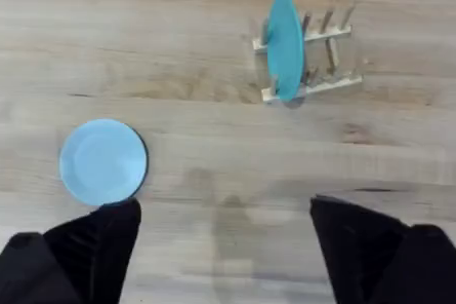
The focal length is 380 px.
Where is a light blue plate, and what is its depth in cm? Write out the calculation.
Location: (102, 160)
Opposite edges: (58, 162), (148, 162)
Size in the image = 148 − 58 = 90 px
Actual size ≈ 11.9 cm
Distance from the camera = focal length × actual size ÷ size in the image = 380 × 11.9 ÷ 90 = 50.2 cm
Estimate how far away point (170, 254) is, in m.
0.482
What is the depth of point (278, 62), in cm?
45.1
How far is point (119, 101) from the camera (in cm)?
50.1
